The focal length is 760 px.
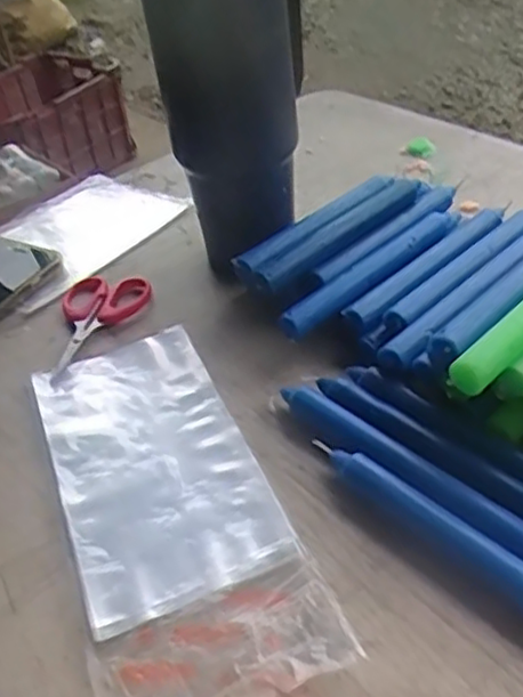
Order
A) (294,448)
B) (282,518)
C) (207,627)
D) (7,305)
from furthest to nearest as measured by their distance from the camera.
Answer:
(7,305), (294,448), (282,518), (207,627)

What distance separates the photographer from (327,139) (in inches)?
28.99

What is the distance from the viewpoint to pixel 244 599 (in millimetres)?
347

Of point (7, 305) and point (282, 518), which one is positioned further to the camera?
point (7, 305)

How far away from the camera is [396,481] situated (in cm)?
38.1

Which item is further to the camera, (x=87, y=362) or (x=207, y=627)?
(x=87, y=362)

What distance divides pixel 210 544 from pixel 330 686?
8.8cm

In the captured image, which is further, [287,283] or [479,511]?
[287,283]

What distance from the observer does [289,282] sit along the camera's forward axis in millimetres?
485

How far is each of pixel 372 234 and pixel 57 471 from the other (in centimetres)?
25.7

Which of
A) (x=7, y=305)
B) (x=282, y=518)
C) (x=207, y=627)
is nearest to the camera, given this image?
(x=207, y=627)

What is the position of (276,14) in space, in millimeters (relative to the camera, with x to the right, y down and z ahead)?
(9, -199, 448)

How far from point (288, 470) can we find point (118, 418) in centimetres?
10.8

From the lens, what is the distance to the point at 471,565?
13.48 inches

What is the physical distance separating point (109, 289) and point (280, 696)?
32.7cm

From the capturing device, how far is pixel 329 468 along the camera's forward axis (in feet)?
1.342

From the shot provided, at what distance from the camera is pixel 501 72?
2.624 meters

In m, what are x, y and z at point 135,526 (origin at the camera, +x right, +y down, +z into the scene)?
(-0.063, 0.089, 0.386)

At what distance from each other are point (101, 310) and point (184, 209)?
0.155 m

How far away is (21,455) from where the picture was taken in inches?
17.52

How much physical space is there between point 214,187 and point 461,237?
0.577 feet

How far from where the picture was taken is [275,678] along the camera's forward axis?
1.026 ft

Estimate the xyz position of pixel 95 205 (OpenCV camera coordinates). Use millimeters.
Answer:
(-144, -124, 667)
